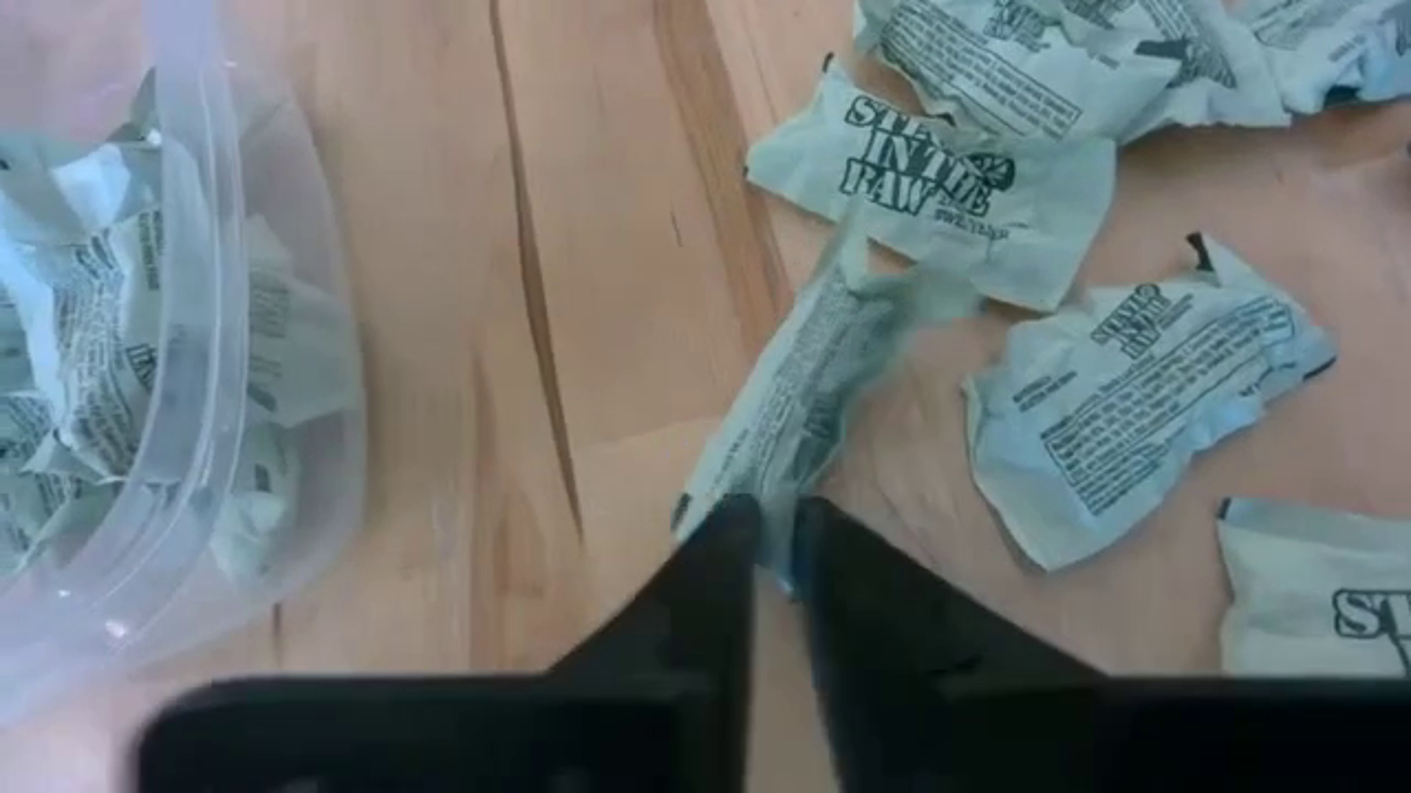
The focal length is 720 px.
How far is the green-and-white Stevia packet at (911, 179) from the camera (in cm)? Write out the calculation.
True span ≈ 5.5 cm
Endpoints: (767, 138), (1096, 233)
Apparent span = √((1096 - 767)² + (233 - 138)²) = 342 px
Distance = focal length · true span / apparent span = 720 · 5.5 / 342 = 11.6 cm
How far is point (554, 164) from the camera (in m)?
0.139
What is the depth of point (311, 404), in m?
0.121
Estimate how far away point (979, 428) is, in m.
0.107
